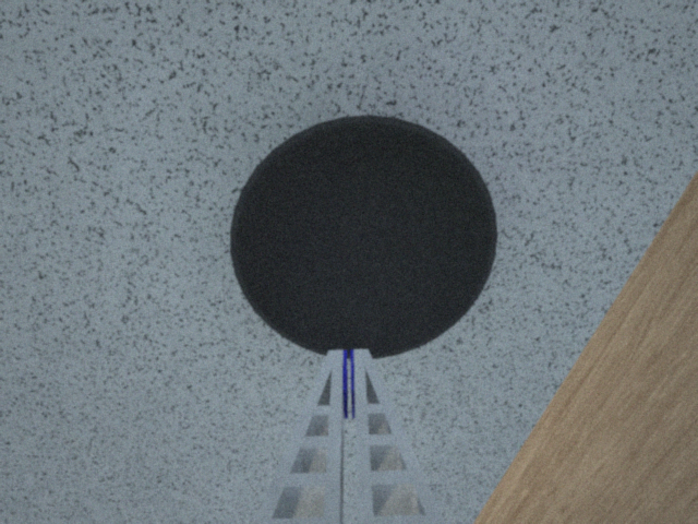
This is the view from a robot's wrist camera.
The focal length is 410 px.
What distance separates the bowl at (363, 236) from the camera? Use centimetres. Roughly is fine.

26 cm.

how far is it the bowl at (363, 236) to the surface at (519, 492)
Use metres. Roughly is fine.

2.06 m.

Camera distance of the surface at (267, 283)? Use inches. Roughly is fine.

9 in.

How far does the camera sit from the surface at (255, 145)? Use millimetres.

240 mm.

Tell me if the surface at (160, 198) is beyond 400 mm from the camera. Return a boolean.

False

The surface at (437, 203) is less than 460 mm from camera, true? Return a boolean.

True

